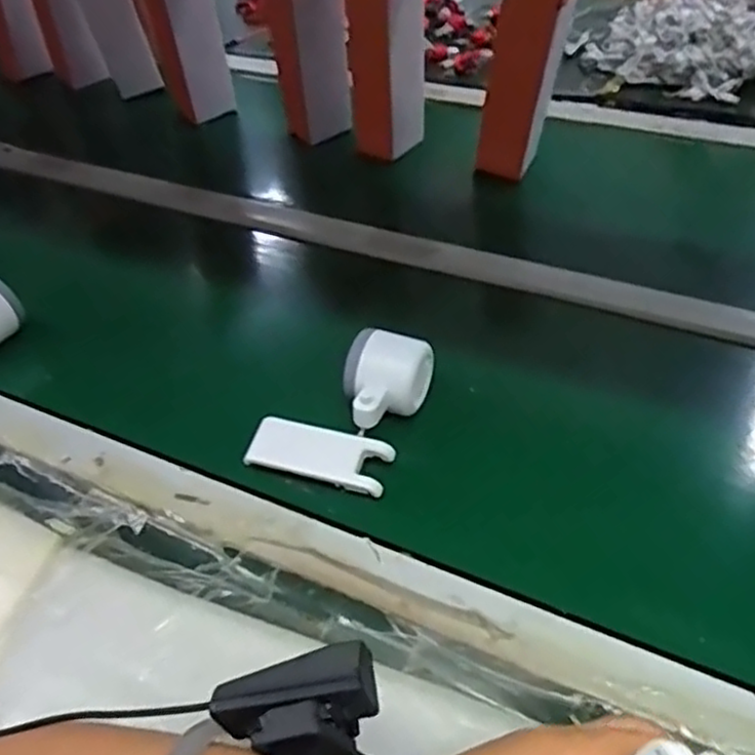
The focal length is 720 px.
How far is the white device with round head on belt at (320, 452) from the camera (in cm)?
53.5
